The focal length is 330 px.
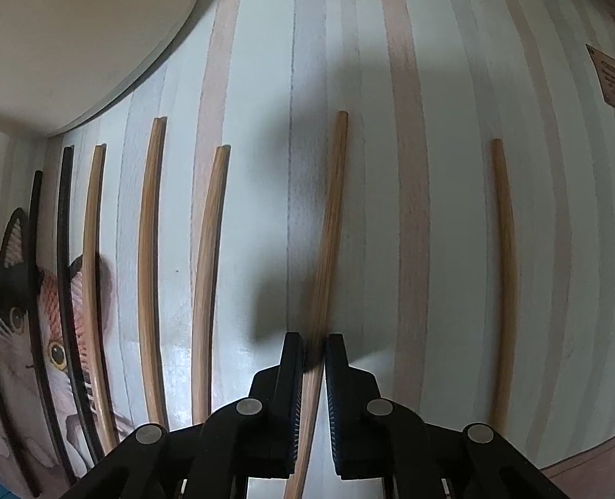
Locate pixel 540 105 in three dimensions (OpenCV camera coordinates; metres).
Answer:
(0.149, -0.095, 0.155)

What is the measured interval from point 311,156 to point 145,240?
9.8 cm

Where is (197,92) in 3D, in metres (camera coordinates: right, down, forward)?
(-0.062, -0.089, 0.162)

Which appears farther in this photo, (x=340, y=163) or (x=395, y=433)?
(x=340, y=163)

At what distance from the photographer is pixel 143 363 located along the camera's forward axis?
0.157m

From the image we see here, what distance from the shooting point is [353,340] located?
0.517 ft

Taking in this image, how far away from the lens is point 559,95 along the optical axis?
0.508ft

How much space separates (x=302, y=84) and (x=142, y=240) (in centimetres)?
12.0

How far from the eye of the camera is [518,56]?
15.6cm

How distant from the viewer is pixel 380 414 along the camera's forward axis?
0.237 ft

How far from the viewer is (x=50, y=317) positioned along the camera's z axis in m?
0.161

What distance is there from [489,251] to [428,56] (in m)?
0.119

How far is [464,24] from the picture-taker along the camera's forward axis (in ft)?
0.515

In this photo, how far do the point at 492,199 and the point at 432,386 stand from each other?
107 mm

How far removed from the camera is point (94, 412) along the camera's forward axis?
16.0 centimetres

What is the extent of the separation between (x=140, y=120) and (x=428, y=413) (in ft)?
0.770

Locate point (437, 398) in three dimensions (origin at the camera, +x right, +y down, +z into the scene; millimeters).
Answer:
(72, 82, 156)

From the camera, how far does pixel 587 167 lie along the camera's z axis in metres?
0.154

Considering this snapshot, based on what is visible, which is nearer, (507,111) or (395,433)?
(395,433)

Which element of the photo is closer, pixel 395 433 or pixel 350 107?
pixel 395 433

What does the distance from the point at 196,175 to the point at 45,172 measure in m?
0.120
